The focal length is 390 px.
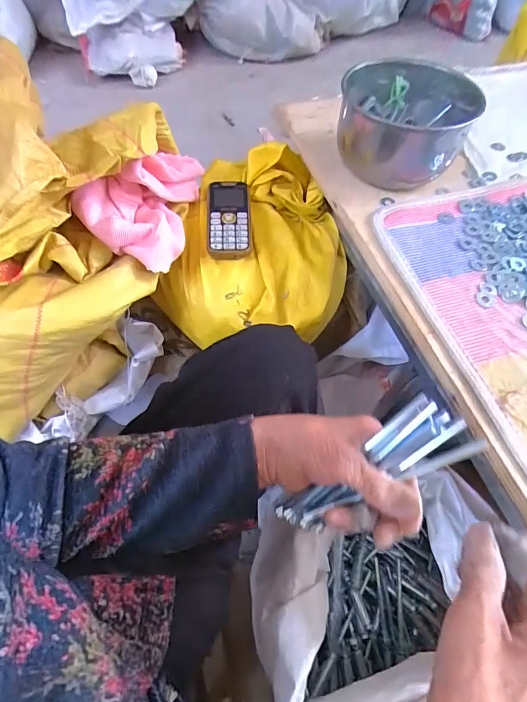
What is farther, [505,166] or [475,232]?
[505,166]

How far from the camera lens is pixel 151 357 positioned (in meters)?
0.55

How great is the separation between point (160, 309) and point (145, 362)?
0.08 m

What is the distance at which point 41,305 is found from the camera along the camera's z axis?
1.365ft

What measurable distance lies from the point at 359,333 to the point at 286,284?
15.2cm

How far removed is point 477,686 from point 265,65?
82.38 inches

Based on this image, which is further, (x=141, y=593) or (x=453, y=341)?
(x=453, y=341)

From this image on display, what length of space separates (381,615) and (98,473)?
38.0 centimetres

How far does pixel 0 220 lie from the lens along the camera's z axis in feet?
1.17

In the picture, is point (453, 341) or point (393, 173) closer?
point (453, 341)

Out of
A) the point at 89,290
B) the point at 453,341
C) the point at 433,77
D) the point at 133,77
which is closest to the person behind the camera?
the point at 453,341

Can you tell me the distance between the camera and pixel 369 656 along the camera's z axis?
0.44 meters

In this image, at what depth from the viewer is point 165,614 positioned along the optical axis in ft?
1.07

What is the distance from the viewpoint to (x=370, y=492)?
0.27 meters

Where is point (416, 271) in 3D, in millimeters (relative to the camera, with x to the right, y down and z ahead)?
(169, -88, 426)

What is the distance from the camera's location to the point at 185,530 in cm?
32.4

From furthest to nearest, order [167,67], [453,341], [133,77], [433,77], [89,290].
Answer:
[167,67]
[133,77]
[433,77]
[89,290]
[453,341]

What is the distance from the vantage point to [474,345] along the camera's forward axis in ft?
1.24

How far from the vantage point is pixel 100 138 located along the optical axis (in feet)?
1.42

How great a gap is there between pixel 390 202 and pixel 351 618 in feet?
1.67

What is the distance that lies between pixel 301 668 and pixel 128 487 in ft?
0.76

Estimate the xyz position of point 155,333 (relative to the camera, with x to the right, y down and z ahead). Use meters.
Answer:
(-0.151, -0.024, 0.541)

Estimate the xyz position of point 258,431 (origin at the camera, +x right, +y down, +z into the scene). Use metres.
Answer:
(-0.004, 0.064, 0.309)
